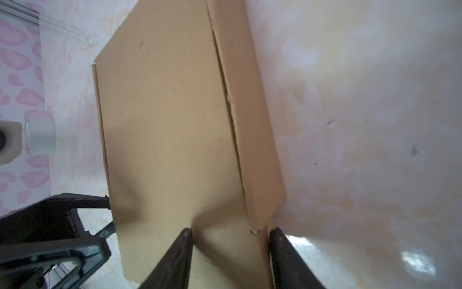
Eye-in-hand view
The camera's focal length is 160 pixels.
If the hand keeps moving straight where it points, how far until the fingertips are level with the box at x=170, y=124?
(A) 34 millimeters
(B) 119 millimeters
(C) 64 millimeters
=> (A) 34 millimeters
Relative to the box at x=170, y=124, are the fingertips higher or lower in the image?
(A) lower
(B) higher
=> (A) lower
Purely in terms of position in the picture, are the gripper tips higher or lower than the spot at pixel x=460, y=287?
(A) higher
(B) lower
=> (A) higher
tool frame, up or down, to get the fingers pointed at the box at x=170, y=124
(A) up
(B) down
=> (A) up
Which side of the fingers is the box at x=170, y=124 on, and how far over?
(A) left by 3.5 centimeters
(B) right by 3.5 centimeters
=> (A) left by 3.5 centimeters
